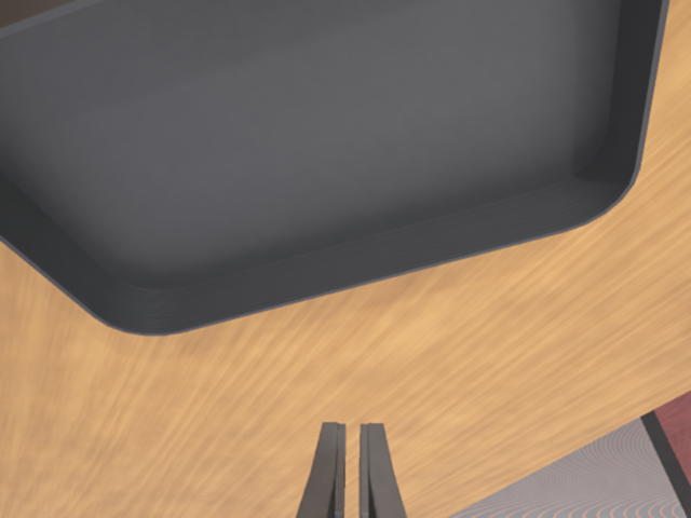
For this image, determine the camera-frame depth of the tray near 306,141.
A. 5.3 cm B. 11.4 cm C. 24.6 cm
C
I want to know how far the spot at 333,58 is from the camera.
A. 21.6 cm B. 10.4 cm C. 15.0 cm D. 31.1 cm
A
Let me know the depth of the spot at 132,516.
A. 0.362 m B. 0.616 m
B
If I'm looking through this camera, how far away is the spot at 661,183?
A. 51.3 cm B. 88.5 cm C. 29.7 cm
C
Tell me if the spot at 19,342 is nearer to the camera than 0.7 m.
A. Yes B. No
A
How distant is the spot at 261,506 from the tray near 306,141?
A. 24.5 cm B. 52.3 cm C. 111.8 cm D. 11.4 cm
B
